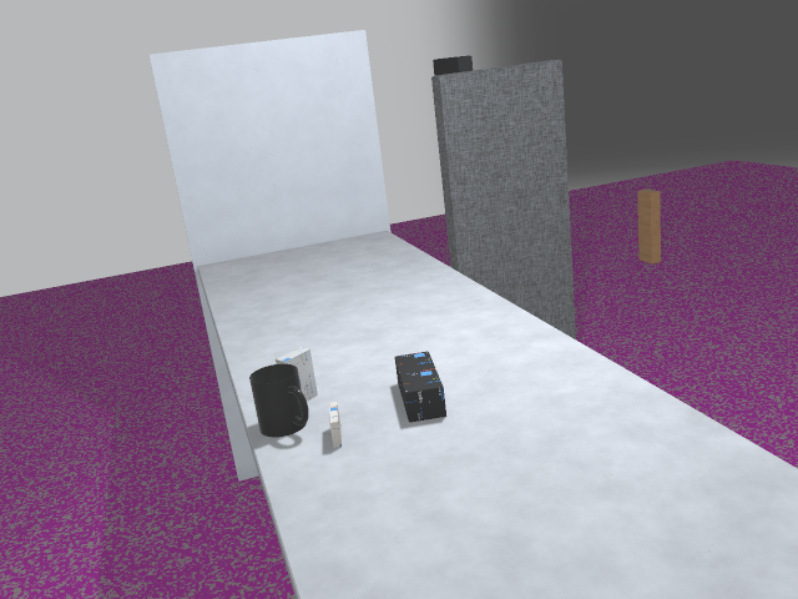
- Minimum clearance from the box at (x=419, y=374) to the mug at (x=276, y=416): 0.139 metres
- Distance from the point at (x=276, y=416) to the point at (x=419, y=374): 0.220 metres
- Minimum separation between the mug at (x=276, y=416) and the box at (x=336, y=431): 0.030 metres
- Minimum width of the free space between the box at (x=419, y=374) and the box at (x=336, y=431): 0.098 metres
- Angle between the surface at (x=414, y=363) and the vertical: 90 degrees
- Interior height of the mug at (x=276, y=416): 0.081 metres
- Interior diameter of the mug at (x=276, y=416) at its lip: 0.069 metres
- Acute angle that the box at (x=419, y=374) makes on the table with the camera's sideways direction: 84 degrees
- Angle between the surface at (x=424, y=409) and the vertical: 0 degrees
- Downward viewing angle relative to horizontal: 18 degrees
